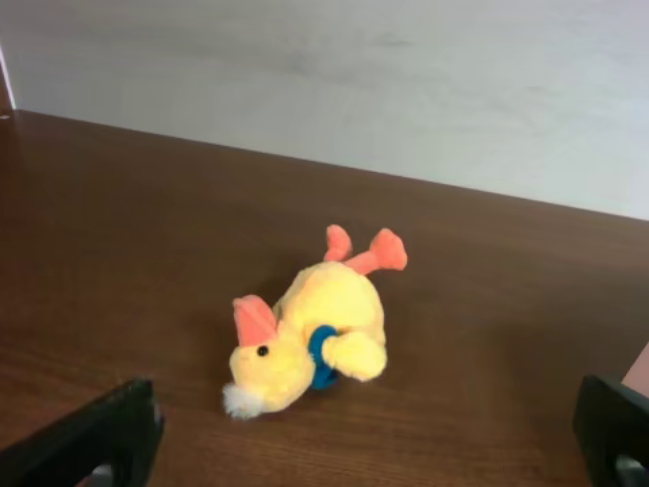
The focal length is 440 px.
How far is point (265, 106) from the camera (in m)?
0.58
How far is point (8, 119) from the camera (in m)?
0.58
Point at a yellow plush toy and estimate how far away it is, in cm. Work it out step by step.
Pixel: (314, 337)
Edges: (234, 313), (383, 332)
Apparent size = √((383 − 234)² + (332 − 313)²) = 150 px
Physical size ≈ 9.5 cm
Depth = focal length × physical size / apparent size = 440 × 9.5 / 150 = 27.9 cm
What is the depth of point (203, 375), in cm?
28.5
